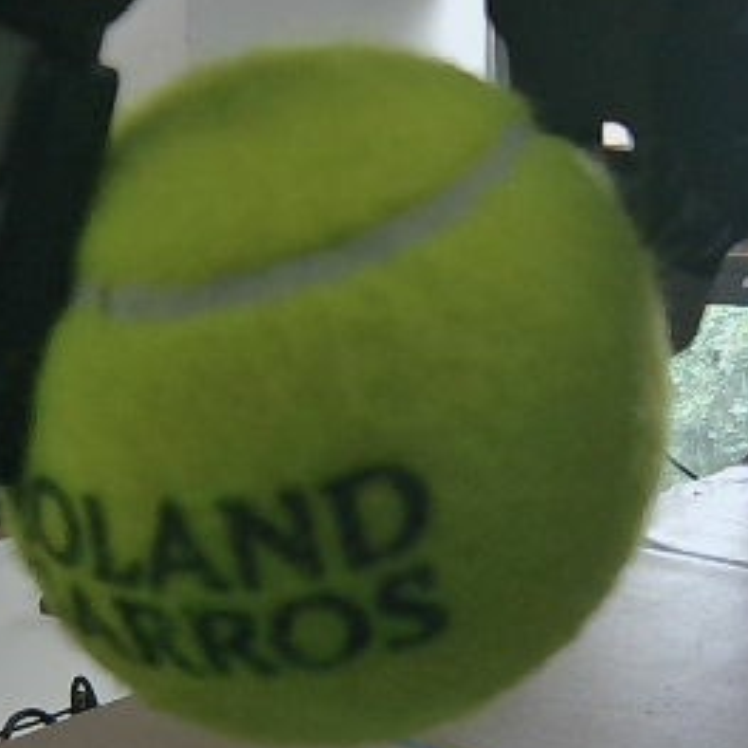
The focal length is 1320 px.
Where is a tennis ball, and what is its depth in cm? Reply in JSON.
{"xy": [348, 442], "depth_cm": 13.5}
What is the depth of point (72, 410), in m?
0.143
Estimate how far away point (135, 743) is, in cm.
70.3
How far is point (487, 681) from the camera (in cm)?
15.2
